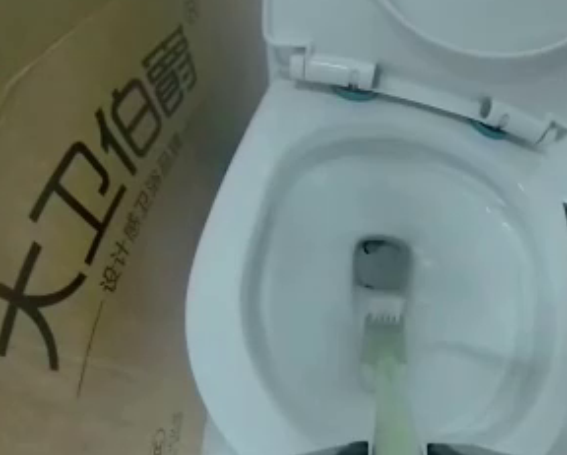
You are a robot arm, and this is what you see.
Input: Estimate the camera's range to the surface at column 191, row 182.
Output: 41.1 centimetres
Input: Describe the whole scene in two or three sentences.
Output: The camera looks down into a white toilet with its seat raised. A pale green tool with a white, ridged tip reaches into the bowl from the bottom of the view. To the left is a brown surface printed with large dark Chinese characters.
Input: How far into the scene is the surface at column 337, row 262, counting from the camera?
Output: 40.5 centimetres
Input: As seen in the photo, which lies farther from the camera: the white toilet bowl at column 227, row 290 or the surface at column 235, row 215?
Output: The surface at column 235, row 215
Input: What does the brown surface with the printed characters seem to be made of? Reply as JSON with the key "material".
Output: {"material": "cardboard"}
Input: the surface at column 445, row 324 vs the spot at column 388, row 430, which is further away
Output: The surface at column 445, row 324
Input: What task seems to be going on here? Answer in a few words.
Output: Probably cleaning a toilet
